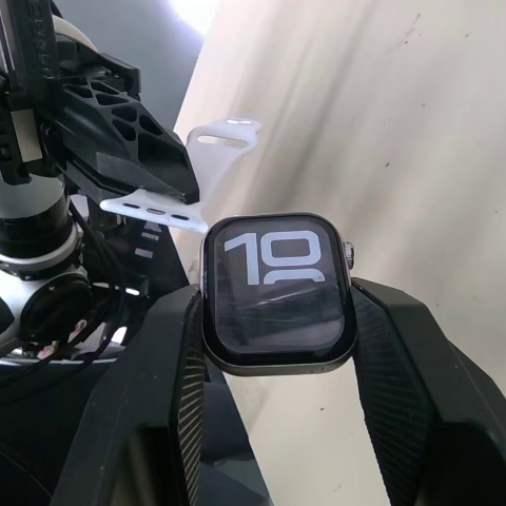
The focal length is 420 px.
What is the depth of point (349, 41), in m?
0.254
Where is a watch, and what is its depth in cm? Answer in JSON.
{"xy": [278, 290], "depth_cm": 9.5}
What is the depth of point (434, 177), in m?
0.166
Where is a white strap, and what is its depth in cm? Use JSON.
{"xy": [158, 206], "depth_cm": 11.2}
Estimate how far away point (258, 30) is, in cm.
41.7
